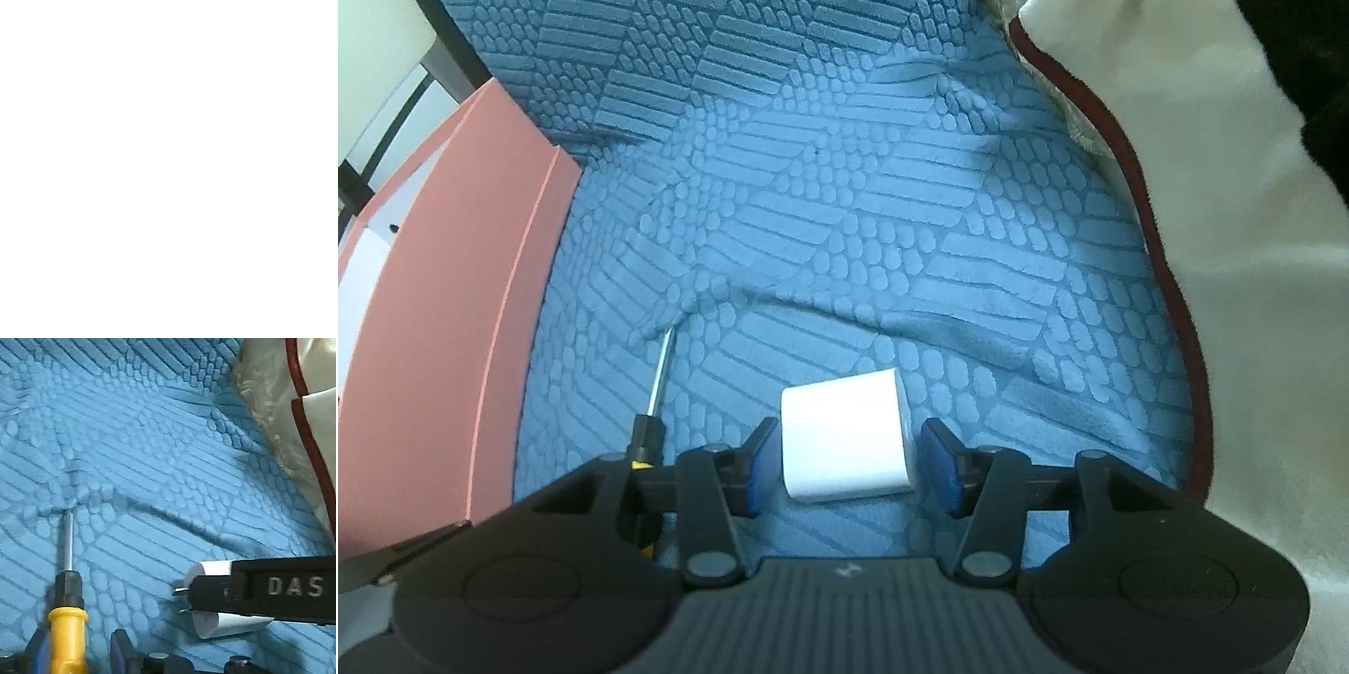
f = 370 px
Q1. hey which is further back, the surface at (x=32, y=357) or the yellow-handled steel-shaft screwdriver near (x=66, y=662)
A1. The surface at (x=32, y=357).

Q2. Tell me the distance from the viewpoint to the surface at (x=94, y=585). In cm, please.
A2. 21.0 cm.

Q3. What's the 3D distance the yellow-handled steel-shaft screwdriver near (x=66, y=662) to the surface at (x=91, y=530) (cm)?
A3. 10.9 cm.

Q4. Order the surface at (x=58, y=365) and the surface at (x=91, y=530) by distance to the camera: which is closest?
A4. The surface at (x=91, y=530).

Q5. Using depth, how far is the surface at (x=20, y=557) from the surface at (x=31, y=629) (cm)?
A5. 4.5 cm.

